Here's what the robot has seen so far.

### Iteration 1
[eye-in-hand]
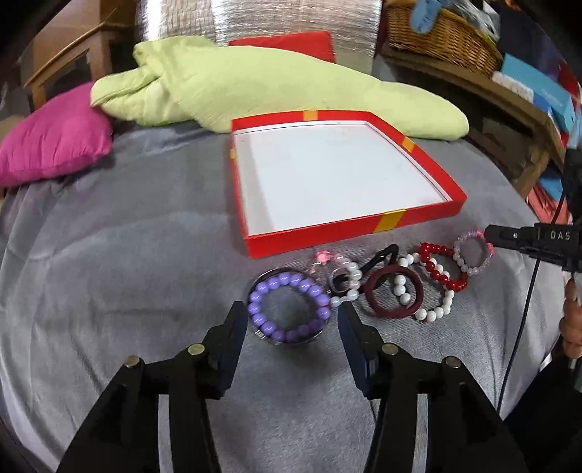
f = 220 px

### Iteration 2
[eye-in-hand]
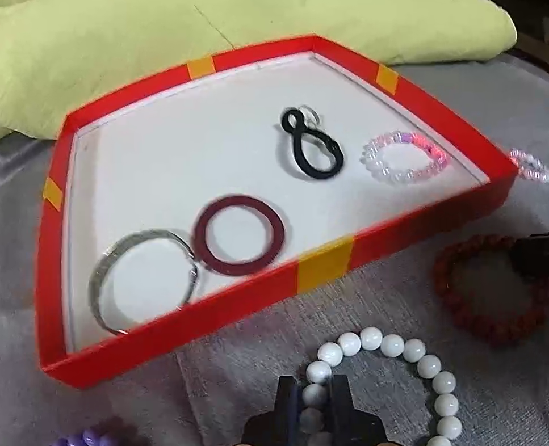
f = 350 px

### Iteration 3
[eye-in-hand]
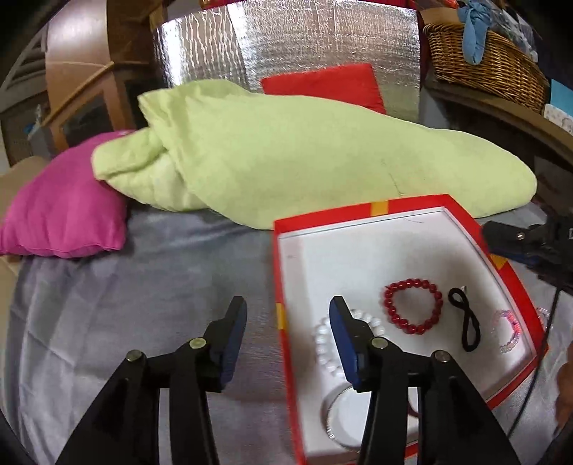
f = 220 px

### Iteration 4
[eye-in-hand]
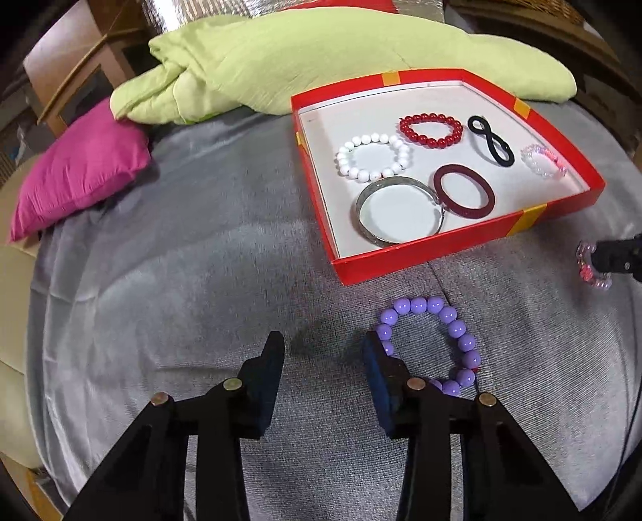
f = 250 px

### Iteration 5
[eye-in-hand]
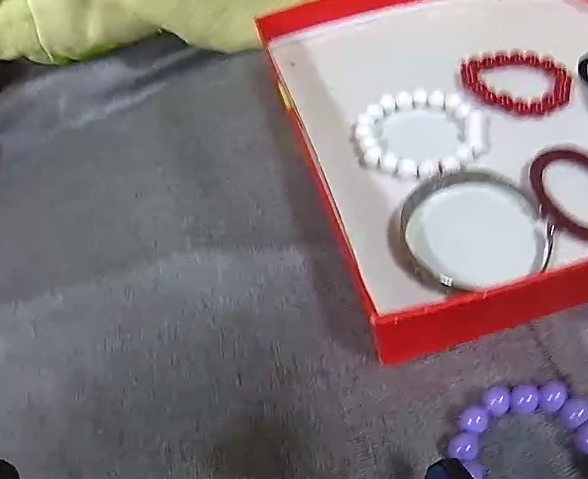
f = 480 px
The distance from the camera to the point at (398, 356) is 0.150m.
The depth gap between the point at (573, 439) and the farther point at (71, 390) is 0.052m.
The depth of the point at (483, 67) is 0.247m.
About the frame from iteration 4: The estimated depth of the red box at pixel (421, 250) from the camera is 0.128m.
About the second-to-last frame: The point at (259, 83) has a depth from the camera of 0.240m.
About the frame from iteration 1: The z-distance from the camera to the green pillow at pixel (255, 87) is 0.301m.
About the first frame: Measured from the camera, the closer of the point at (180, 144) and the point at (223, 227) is the point at (223, 227).
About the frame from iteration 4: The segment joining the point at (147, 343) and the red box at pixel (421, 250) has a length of 0.213m.
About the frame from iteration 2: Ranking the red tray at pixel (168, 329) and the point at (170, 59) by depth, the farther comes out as the point at (170, 59).
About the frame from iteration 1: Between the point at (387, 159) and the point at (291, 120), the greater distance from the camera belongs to the point at (291, 120).
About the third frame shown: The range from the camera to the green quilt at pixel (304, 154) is 0.239m.
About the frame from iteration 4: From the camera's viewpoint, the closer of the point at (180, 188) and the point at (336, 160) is the point at (336, 160).
